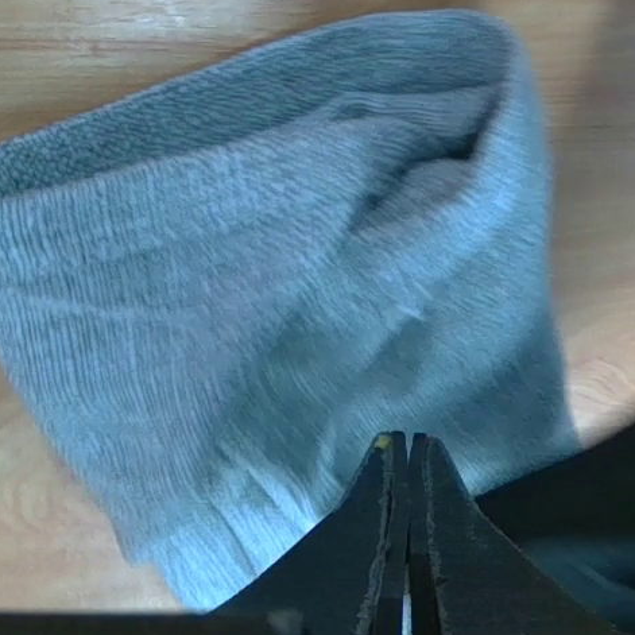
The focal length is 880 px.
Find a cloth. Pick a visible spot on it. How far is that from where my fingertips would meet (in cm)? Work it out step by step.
Where the fingertips would meet: pixel (409, 460), depth ≈ 14.9 cm
Cloth: pixel (248, 247), depth ≈ 13.8 cm
Ahead = object depth - fingertip depth = 13.8 - 14.9 = -1.1 cm
Right of the fingertips ≈ -2.5 cm
Down from the fingertips ≈ -3.5 cm
Total distance = √(ahead² + right² + down²) = √((-1.1)² + (-2.5)² + (-3.5)²) = 4.4 cm
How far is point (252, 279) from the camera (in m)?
0.14
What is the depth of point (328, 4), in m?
0.13
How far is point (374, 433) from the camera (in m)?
0.17
